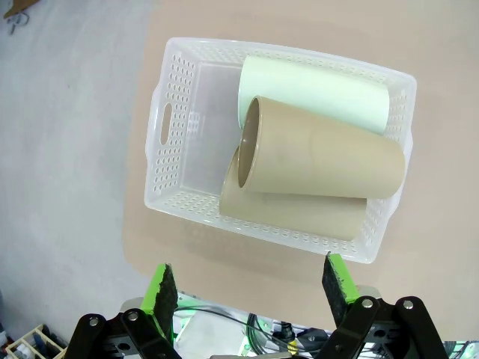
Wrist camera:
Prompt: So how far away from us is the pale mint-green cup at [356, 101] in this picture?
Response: 256mm.

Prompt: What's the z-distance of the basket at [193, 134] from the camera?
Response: 379mm.

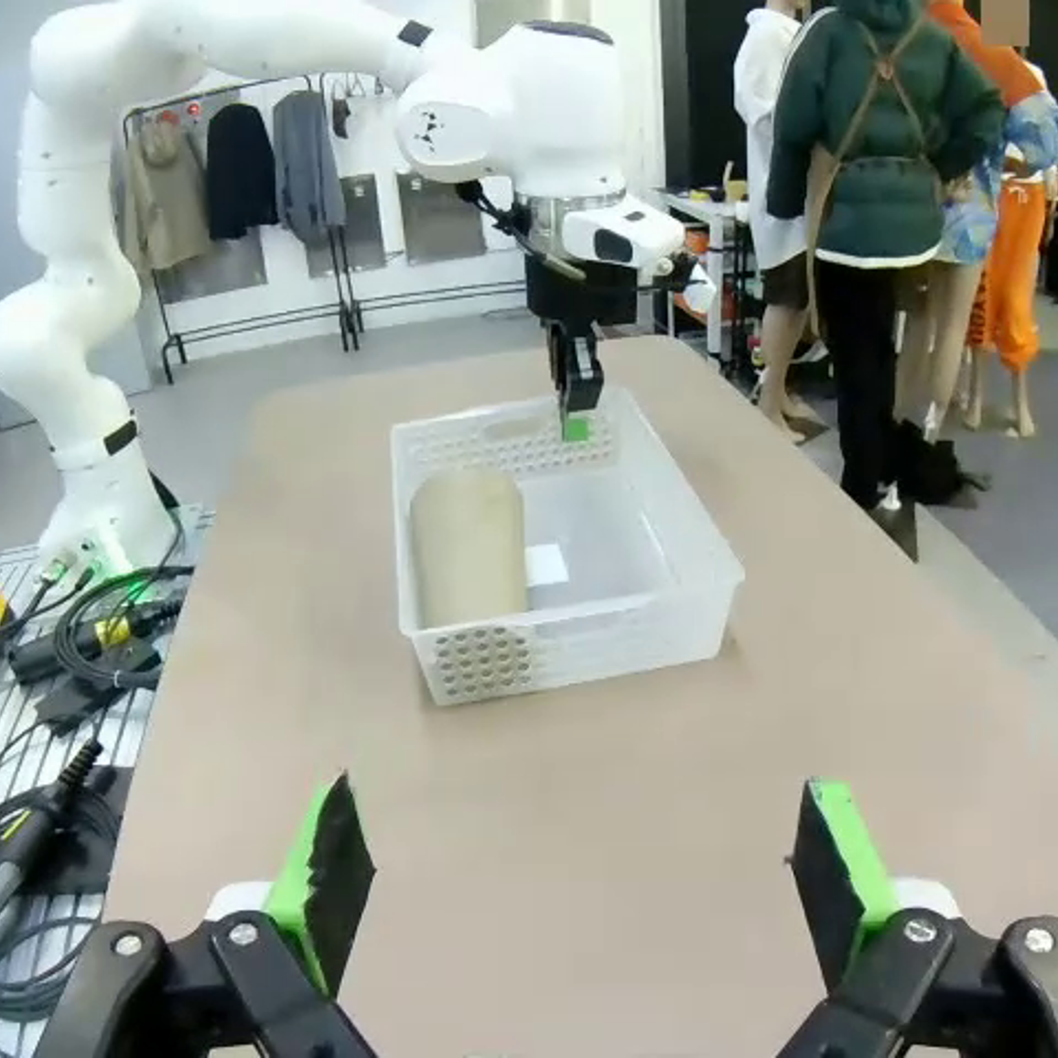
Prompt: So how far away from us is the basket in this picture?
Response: 704mm.

